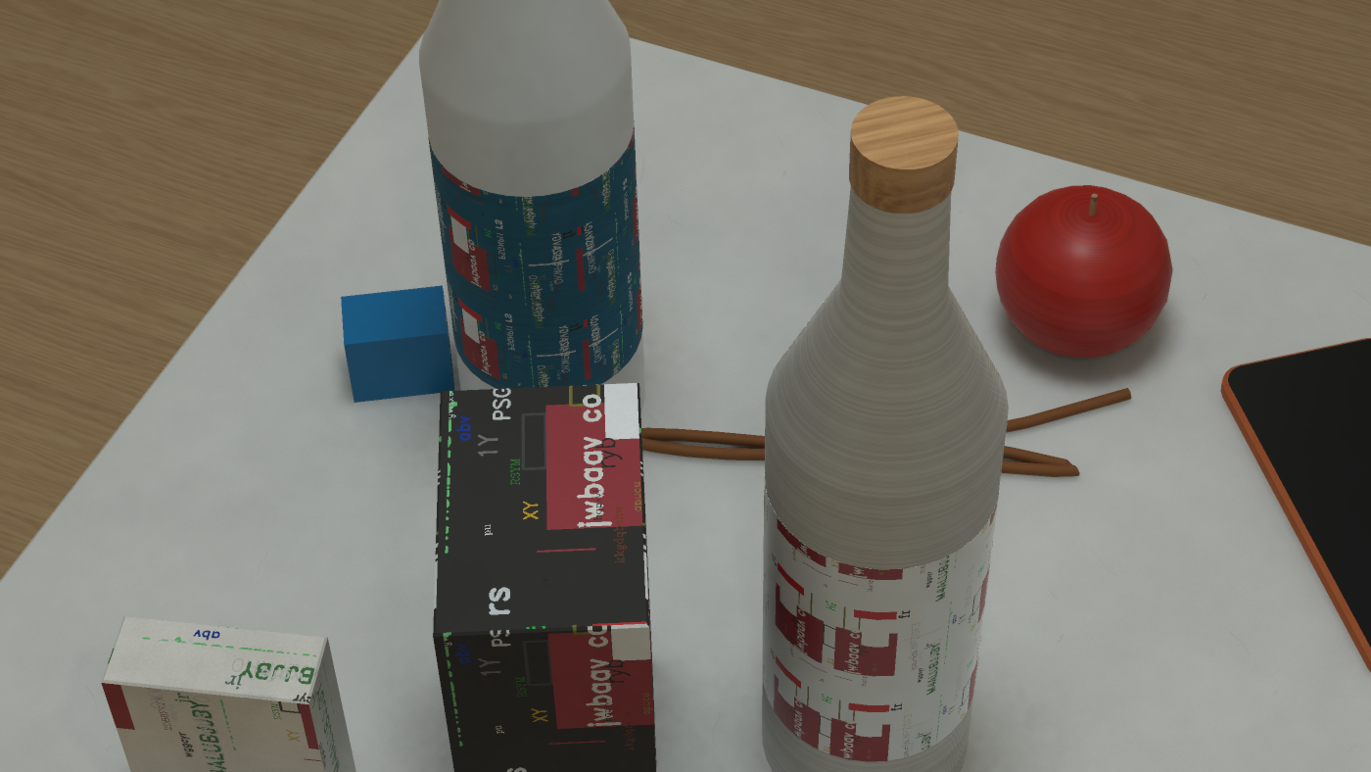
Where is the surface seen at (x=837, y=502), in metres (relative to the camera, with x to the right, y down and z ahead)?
(0.047, 0.036, 0.766)

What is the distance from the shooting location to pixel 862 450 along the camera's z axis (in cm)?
75.3

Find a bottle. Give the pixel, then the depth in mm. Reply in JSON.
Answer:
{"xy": [881, 480], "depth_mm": 756}

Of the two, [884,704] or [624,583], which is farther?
[884,704]

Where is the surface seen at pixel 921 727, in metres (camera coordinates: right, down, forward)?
(0.081, 0.117, 0.858)

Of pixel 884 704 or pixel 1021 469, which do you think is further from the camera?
pixel 1021 469

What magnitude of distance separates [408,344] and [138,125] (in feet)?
3.74

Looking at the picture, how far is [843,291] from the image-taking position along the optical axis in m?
0.74

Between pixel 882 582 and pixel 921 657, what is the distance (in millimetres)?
47

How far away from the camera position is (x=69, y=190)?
203.2 centimetres

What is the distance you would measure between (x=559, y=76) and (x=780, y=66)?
1266mm

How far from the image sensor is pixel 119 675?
0.83m

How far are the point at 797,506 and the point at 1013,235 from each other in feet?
0.90

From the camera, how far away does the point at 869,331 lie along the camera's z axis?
737 millimetres

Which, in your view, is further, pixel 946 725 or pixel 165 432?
pixel 165 432

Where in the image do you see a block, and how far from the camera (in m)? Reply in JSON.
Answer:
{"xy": [397, 344], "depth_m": 1.012}

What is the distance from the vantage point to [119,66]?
83.91 inches

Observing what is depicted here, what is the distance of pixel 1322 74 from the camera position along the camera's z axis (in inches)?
82.62

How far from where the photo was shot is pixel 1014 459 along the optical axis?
100.9 cm
